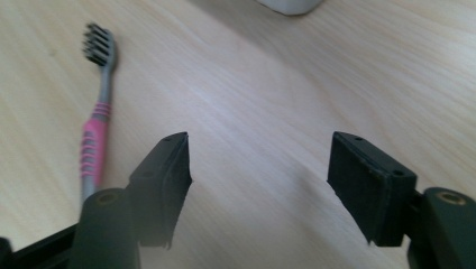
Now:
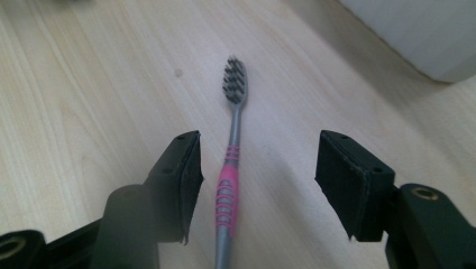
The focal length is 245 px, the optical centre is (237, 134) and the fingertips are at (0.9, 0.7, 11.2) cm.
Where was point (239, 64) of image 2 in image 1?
[101, 29]
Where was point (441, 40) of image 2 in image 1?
out of view
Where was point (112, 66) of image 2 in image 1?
out of view
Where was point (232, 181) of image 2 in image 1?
[98, 132]
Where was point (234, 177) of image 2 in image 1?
[100, 129]
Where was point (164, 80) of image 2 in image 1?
[38, 61]
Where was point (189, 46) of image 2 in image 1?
[63, 28]
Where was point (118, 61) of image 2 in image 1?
out of view
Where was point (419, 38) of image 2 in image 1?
out of view
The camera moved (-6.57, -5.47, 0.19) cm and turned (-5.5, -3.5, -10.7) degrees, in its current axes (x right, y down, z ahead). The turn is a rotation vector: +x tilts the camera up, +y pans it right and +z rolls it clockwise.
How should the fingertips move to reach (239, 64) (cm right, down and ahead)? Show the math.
Same point in image 1: (101, 29)
Lens distortion: small
With the camera's turn undone = (101, 29) rotated by (5.5, 3.5, 10.7) degrees = (138, -19)
Disparity in x = 138 - 239 = -101 px
Pixels from centre = 138 - 237 = -99 px
Depth = (focal length × move right - pixels from centre × move ahead) / disparity = (245 × (-6.57) - (-99) × 0.19) / (-101) = (-1609.65 - (-18.81)) / (-101) = -1590.84 / (-101) = 15.8 cm
Right of the camera = (x - centre x) × depth / focal length = (239 - 237) × 15.8 / 245 = 0.1 cm
Down from the camera = (y - centre y) × depth / focal length = (64 - 134) × 15.8 / 245 = -4.5 cm
Offset = (right, down, depth) - fingertips = (0.1, -4.5, 15.8) - (0.9, 0.7, 11.2) = (-0.8, -5.2, 4.6) cm
Between the fingers? no
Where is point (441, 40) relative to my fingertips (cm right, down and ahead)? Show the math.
Same point in image 1: out of view, so can't triangulate
Depth by eye ≈ 13.3 cm
Right of the camera = (x - centre x) × depth / focal length = (441 - 237) × 13.3 / 245 = 11.1 cm
Down from the camera = (y - centre y) × depth / focal length = (40 - 134) × 13.3 / 245 = -5.1 cm
Offset = (right, down, depth) - fingertips = (11.1, -5.1, 13.3) - (0.9, 0.7, 11.2) = (10.2, -5.8, 2.1) cm
Between the fingers? no
